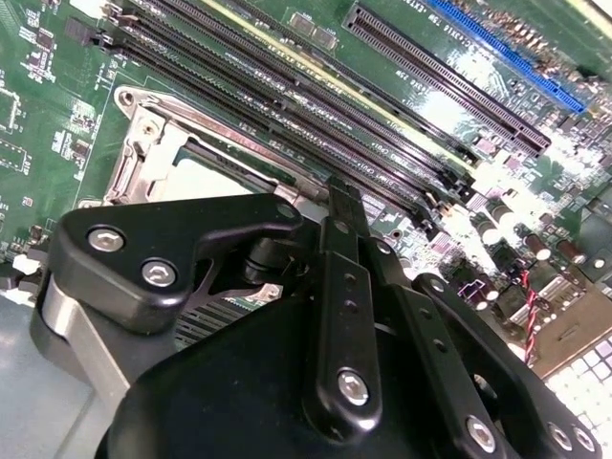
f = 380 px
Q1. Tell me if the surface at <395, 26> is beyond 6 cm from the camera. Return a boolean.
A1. true

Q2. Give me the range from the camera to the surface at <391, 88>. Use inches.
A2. 5.5 in

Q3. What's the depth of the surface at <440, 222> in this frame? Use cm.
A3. 15.5 cm

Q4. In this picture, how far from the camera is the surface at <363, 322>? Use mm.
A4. 81 mm

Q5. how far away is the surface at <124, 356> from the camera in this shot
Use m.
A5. 0.065 m

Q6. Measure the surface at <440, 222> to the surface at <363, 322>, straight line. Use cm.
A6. 8.8 cm

